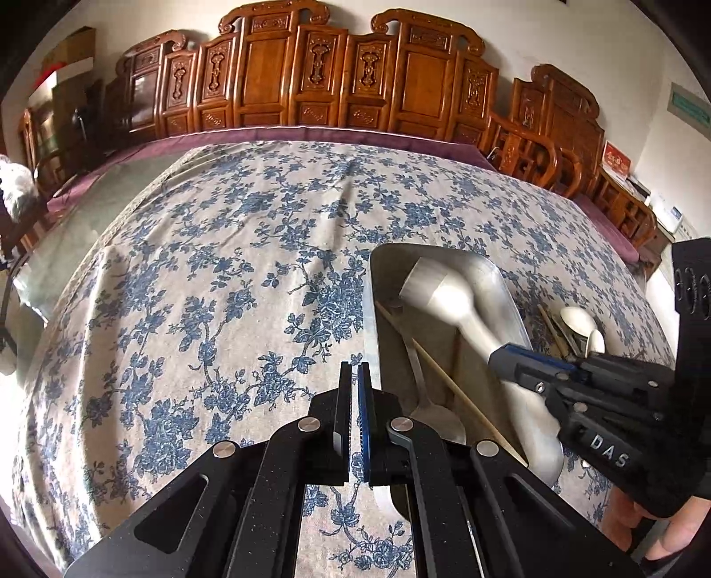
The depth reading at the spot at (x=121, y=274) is 9.4 inches.
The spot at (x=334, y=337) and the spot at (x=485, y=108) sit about 51.9 inches from each other.
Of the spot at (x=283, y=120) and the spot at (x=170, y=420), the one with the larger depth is the spot at (x=283, y=120).
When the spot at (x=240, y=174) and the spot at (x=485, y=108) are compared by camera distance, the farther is the spot at (x=485, y=108).
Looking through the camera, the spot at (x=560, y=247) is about 15.1 inches away.
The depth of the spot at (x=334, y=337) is 8.9 inches.
